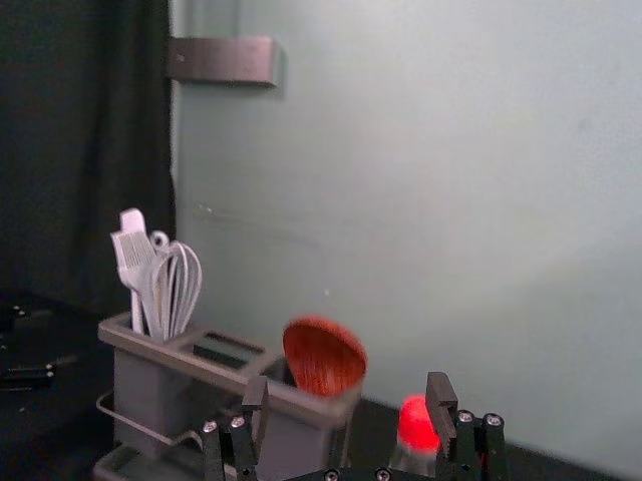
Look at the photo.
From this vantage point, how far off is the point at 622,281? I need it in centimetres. 70.1 centimetres
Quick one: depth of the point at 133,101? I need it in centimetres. 87.4 centimetres
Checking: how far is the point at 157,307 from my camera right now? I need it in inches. 13.7 inches
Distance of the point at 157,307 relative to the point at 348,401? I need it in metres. 0.185 metres
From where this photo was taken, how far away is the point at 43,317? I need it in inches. 17.4 inches
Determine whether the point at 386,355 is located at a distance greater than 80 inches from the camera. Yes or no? no
